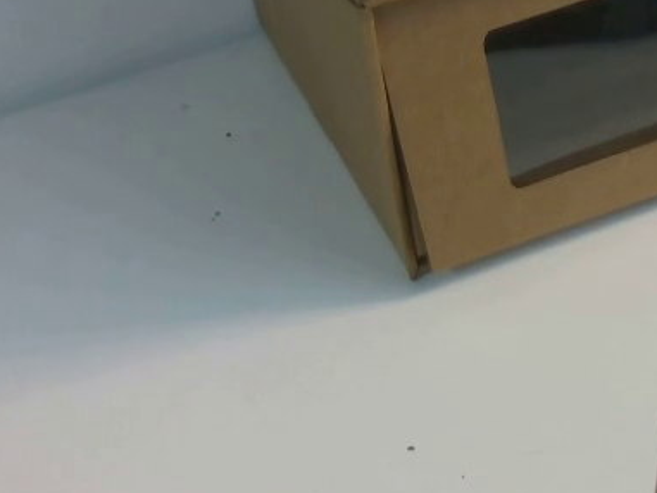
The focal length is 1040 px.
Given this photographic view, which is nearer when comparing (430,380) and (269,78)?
(430,380)

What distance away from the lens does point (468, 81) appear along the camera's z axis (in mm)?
431

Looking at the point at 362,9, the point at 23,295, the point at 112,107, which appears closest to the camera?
the point at 362,9

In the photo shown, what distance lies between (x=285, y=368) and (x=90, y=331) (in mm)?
107

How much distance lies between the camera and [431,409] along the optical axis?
16.38 inches

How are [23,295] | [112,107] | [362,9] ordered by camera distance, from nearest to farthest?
[362,9], [23,295], [112,107]

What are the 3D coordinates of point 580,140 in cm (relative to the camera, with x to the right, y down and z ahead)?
(11.2, -4.7, 46.5)

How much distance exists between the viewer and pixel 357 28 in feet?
1.391

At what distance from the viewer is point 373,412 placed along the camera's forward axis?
0.421 metres

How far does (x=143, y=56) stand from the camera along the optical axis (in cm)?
72.9

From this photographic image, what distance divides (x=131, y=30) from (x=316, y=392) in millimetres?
373

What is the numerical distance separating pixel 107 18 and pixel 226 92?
10.5cm

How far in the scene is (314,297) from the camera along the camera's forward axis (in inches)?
19.16

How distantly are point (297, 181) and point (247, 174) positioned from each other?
34mm

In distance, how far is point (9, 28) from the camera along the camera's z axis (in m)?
0.690

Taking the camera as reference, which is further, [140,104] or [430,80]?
[140,104]

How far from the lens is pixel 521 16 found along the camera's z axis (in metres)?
0.422

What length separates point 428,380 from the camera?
1.406 ft

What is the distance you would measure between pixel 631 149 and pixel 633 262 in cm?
5.2

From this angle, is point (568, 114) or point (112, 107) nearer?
point (568, 114)

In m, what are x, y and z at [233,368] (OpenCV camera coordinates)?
(-0.042, 0.054, 0.459)

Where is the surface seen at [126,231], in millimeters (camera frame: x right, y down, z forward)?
(-108, -8, 563)

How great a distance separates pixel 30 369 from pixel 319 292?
13.9 cm
